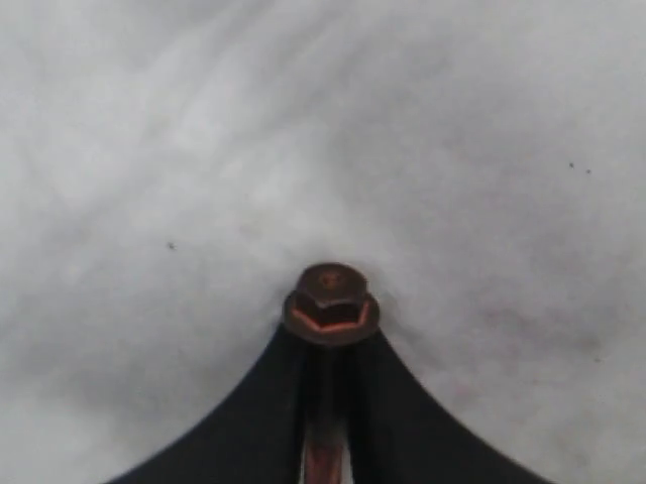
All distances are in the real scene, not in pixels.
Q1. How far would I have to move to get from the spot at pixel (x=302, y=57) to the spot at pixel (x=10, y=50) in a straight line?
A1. That's roughly 5.8 cm.

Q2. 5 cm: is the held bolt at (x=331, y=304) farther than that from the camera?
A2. yes

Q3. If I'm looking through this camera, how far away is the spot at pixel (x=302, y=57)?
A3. Depth: 10.2 cm.

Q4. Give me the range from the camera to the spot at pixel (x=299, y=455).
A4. That's 9.6 cm.

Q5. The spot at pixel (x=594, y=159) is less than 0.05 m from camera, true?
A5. no

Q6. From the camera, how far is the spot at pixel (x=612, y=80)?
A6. It's 10.6 cm away.

